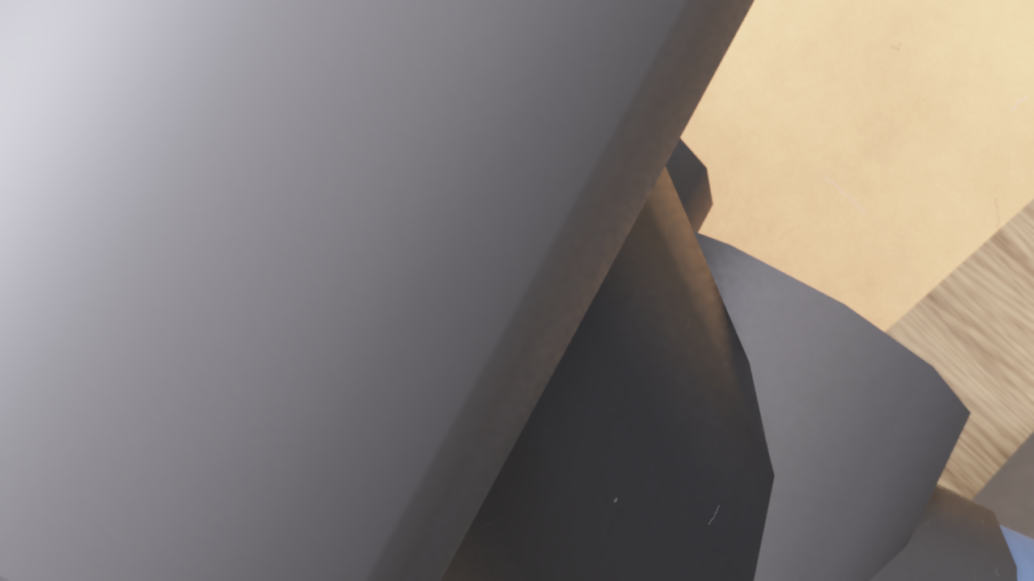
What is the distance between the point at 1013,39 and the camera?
450 millimetres

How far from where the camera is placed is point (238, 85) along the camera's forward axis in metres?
0.106

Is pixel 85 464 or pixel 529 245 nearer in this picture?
pixel 85 464

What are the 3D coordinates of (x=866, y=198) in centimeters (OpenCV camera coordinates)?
(11.7, -3.1, 43.9)

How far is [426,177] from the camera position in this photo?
0.377 feet

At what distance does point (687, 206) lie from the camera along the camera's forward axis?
0.974 feet

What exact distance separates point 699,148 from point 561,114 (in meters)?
0.324

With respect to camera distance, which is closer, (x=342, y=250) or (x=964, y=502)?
(x=342, y=250)

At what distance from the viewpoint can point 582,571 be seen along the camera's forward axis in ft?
0.651

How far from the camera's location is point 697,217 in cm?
31.1

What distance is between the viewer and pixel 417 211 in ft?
0.378

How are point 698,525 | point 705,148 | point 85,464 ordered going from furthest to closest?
1. point 705,148
2. point 698,525
3. point 85,464

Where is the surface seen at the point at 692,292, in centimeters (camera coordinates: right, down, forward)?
(2.6, 0.0, 19.1)

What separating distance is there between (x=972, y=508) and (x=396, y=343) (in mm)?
202

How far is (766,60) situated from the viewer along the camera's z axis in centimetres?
44.8

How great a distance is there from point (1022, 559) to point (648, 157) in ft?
0.581

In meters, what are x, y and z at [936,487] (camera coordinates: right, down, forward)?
(0.090, 0.042, 0.283)

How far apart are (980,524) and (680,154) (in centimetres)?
10.1

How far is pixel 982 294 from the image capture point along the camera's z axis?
1357 mm

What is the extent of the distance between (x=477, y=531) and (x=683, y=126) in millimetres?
64

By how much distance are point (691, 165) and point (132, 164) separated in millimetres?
204

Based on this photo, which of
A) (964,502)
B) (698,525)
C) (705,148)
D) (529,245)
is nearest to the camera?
(529,245)

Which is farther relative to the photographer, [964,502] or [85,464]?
[964,502]
